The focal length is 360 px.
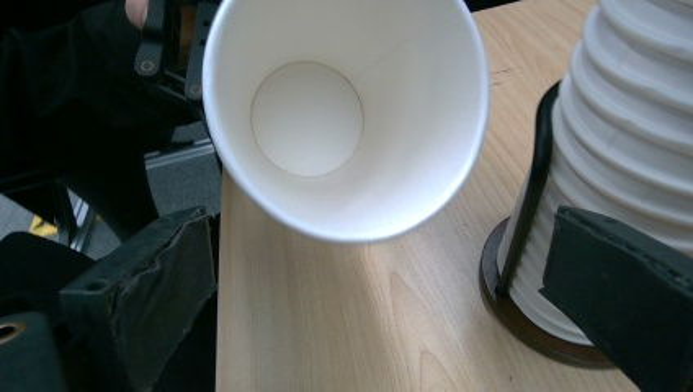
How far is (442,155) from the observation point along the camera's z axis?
0.126 metres

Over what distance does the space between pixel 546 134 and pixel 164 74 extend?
164 millimetres

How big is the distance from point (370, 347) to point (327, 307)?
0.039 meters

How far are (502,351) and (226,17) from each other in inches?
8.70

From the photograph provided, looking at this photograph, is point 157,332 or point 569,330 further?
point 569,330

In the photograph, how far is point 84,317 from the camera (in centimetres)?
5.6

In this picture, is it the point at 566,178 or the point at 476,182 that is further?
the point at 476,182

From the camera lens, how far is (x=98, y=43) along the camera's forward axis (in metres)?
0.261

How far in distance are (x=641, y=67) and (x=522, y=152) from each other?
0.734ft

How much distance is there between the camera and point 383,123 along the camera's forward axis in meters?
0.166

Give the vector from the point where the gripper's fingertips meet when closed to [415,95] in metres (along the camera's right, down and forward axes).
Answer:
(0.020, -0.047, 0.032)

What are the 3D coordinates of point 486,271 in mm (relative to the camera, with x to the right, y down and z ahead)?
(92, 50, 233)

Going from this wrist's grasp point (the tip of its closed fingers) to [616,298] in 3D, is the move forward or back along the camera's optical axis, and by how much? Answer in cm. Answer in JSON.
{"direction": "back", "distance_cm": 4.4}

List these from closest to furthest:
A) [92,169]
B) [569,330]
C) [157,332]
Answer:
[157,332], [569,330], [92,169]

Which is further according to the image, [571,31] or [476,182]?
[571,31]

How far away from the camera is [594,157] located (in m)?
0.122

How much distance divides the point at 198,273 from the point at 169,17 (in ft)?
0.414

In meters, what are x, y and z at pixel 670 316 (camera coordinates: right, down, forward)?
(0.055, 0.020, 0.059)

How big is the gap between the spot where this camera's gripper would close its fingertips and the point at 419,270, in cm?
15.3

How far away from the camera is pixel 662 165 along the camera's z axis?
0.104 metres

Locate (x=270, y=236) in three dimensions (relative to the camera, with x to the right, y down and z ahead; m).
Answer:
(-0.061, 0.033, 0.290)

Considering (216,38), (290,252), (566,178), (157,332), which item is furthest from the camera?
(290,252)

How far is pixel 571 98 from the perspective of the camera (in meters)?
0.132

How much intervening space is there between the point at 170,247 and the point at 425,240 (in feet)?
0.711

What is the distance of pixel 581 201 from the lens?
133 mm

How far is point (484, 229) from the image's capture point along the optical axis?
0.265m

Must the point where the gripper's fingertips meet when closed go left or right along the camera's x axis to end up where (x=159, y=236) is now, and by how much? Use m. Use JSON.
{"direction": "left", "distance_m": 0.049}
